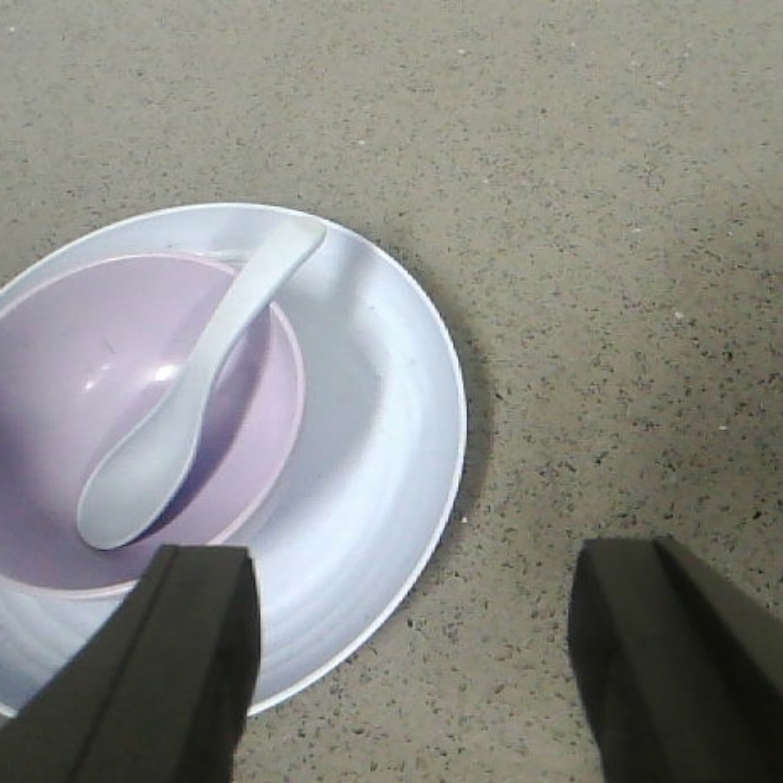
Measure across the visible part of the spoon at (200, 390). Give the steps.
True span ≈ 15.0 cm
Edge pixels: (89, 543), (322, 225)
Span in pixels = √((322 − 89)² + (543 − 225)²) = 394 px
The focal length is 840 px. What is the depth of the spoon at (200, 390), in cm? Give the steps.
Depth = focal length × true span ÷ span in pixels = 840 × 15.0 ÷ 394 = 32.0 cm
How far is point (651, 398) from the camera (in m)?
0.35
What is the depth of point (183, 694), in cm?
8.4
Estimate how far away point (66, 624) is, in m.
0.31
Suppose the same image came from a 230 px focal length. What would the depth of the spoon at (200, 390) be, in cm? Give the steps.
Depth = focal length × true span ÷ span in pixels = 230 × 15.0 ÷ 394 = 8.8 cm
